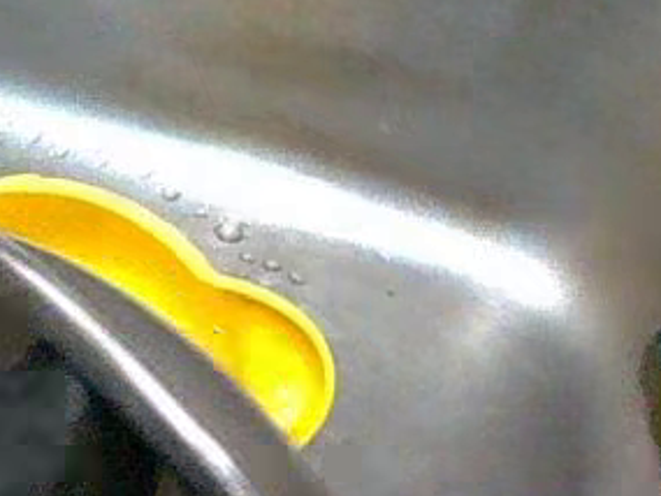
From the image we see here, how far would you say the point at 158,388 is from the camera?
0.071 metres

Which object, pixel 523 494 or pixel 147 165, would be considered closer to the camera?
pixel 523 494

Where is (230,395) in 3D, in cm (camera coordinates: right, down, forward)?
(-0.8, 1.2, 7.5)

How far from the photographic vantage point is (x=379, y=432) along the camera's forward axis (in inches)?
11.84

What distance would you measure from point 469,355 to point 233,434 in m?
0.265

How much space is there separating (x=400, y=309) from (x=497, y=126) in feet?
0.240

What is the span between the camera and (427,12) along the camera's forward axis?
0.980ft

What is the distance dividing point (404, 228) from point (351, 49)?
0.233 feet

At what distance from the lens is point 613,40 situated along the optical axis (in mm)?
288

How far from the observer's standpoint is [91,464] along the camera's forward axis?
0.072 metres

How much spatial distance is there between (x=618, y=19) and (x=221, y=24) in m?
0.128

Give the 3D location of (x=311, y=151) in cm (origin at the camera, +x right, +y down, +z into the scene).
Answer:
(-0.7, -3.5, 34.1)

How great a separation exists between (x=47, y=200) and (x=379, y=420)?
0.133m

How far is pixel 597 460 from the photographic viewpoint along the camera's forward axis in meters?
0.296

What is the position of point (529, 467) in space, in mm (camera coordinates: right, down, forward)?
(65, 72, 302)

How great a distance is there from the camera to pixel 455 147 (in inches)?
12.97

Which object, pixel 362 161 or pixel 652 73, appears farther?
pixel 362 161

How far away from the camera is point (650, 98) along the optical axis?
29.1 cm

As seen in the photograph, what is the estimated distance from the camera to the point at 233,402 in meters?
0.075

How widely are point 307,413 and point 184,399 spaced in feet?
0.552

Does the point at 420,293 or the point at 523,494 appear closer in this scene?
the point at 523,494
